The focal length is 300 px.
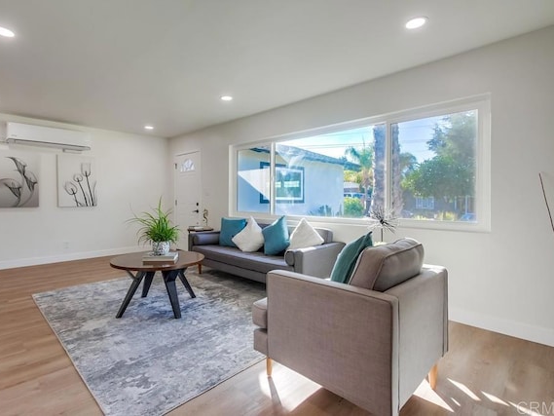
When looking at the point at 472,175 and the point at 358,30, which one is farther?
the point at 472,175

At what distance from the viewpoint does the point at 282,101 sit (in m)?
4.19

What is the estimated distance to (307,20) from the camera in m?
2.29

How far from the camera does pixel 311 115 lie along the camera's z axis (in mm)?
4068

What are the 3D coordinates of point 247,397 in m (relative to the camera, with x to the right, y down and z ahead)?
(-0.17, 1.10, 1.74)

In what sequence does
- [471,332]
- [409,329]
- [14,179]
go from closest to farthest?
[409,329] < [471,332] < [14,179]

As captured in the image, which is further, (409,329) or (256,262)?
(256,262)

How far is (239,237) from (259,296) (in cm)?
104

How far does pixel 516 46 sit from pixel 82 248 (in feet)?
22.2

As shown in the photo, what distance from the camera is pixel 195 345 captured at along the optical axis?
2.36 meters

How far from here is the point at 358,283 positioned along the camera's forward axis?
1538 millimetres

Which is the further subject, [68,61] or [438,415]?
[68,61]

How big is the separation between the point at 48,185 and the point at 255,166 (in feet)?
12.0

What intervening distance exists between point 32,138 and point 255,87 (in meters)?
3.91

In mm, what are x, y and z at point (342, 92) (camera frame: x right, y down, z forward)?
(793, -1421, 3729)

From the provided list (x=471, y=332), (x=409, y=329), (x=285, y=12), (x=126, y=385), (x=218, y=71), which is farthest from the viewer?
(x=218, y=71)

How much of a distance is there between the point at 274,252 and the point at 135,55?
2609 millimetres

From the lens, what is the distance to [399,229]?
3.29 metres

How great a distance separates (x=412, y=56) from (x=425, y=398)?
2.78 meters

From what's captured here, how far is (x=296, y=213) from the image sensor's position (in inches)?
176

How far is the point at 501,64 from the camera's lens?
265 centimetres

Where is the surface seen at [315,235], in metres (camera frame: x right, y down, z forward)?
(0.47, 0.33, 3.67)

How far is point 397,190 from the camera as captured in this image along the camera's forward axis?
338 centimetres
